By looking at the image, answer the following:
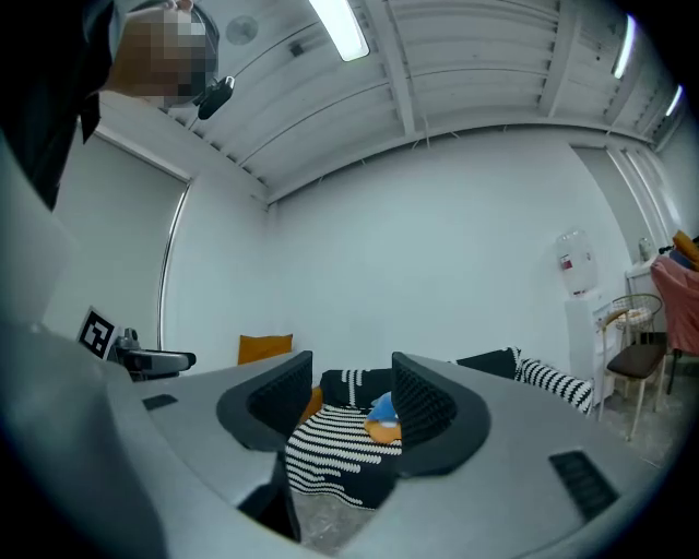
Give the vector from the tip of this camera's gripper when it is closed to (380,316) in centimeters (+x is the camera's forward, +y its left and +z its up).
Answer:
(116.2, -24.2, -26.1)

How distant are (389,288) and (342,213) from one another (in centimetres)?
91.5

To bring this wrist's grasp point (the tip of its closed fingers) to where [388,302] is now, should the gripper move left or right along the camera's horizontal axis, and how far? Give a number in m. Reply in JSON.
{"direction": "right", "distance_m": 0.302}

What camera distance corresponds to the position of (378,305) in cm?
129.5

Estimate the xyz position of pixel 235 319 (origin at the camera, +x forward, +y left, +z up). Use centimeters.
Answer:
(135.2, 109.4, -40.9)

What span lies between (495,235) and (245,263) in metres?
2.33

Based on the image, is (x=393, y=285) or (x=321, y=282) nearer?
(x=393, y=285)

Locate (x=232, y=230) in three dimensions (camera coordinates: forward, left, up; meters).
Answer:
(1.483, 1.247, 0.478)

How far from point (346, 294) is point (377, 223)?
0.70 m

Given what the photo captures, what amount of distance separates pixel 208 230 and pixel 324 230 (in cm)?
115.6

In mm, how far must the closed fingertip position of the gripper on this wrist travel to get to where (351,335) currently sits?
1297

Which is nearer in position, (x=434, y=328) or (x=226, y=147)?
(x=434, y=328)

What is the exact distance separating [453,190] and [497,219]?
0.46m

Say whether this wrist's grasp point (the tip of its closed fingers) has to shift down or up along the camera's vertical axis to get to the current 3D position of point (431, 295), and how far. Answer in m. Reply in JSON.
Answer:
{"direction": "down", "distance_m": 0.089}

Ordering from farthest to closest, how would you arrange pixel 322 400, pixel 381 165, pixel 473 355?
pixel 381 165 → pixel 322 400 → pixel 473 355

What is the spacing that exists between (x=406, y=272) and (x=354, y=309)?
526 millimetres

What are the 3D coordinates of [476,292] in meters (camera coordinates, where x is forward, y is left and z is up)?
(1.023, -0.912, -0.114)

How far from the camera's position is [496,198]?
3.492 feet

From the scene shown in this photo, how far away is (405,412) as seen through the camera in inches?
3.00

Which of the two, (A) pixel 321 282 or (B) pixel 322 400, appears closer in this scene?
(B) pixel 322 400

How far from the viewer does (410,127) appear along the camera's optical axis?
1205 millimetres

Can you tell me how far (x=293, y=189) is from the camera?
1.86 metres

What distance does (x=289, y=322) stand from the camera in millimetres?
1599

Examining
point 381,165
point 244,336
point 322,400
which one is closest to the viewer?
point 322,400

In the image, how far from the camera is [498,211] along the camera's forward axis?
104.5cm

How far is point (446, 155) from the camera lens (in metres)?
1.32

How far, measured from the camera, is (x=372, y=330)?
1.27m
